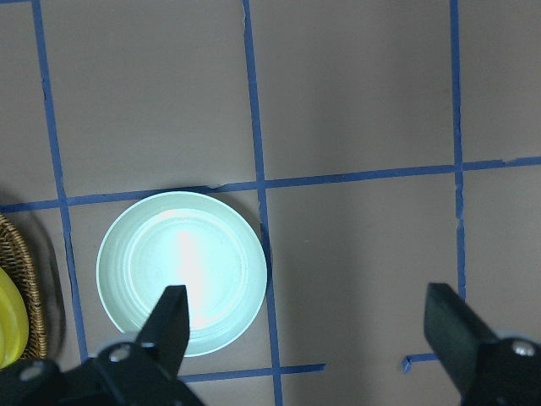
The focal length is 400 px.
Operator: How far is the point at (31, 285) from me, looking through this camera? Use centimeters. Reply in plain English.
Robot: The z-distance from the camera to the point at (31, 285) is 44.7 cm.
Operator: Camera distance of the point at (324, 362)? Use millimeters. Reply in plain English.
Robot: The camera is separated from the point at (324, 362) by 500 mm.
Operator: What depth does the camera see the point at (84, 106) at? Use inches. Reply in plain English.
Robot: The distance between the lens and the point at (84, 106) is 18.2 in.
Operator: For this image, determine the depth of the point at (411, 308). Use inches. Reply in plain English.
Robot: In this image, the depth of the point at (411, 308) is roughly 19.5 in.
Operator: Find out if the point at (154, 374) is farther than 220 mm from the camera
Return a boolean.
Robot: False
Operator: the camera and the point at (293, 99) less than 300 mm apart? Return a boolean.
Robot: False
